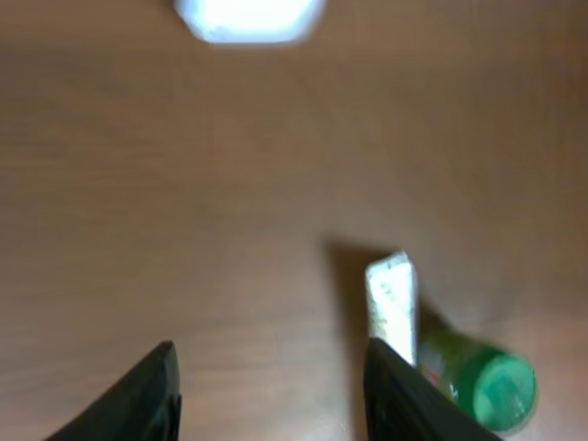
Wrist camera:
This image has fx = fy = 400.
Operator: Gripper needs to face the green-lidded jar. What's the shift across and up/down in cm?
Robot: right: 16.5 centimeters, down: 17.3 centimeters
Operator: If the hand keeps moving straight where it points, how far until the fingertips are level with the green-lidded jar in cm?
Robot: 15.3 centimeters
